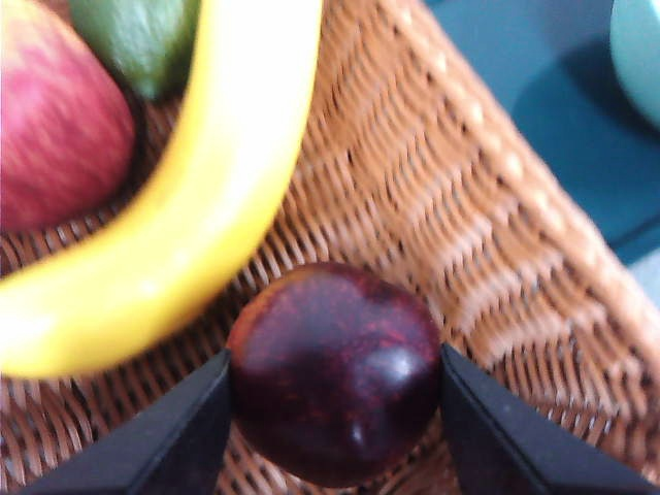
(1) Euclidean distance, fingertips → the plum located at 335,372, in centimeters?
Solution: 2.3 cm.
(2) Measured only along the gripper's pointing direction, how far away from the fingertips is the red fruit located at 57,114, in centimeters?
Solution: Something like 3.2 cm.
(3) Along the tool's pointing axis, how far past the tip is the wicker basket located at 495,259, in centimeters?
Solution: Approximately 3.4 cm.
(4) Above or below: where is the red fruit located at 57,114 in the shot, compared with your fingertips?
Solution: The red fruit located at 57,114 appears above the fingertips in the shot.
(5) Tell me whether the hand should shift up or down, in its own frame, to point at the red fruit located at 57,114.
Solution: To aim directly at the red fruit located at 57,114, the end effector must shift, in its own frame, up.
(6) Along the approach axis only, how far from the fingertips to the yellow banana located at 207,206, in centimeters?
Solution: 3.2 cm in the pointing direction.
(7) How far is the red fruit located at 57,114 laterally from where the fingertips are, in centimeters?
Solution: Estimate: 8.0 cm left.
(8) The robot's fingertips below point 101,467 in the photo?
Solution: No.
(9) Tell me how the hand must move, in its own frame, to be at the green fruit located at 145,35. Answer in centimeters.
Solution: Shift 6.6 cm left, 8.3 cm up and 7.0 cm forward.
